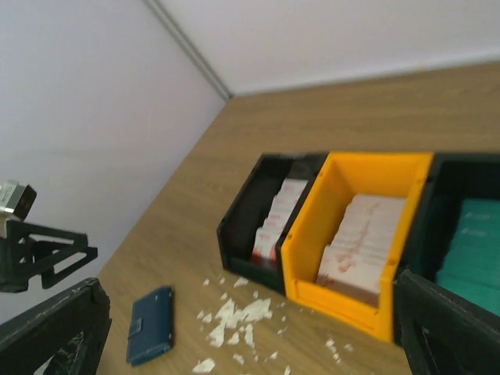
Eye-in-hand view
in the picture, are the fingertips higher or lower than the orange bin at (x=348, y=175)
Lower.
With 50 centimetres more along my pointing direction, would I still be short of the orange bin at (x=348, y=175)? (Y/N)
N.
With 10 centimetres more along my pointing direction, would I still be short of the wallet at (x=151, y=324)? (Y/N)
Y.
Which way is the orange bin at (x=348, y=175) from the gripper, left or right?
Right.
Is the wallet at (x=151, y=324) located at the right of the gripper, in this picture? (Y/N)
N.
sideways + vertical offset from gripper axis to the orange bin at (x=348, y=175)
Right: 12.1 centimetres / down: 8.3 centimetres.
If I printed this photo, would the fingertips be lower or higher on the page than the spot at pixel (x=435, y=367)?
Higher.
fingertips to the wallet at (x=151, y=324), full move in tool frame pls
Left: 15.4 centimetres / down: 32.5 centimetres / forward: 25.8 centimetres.
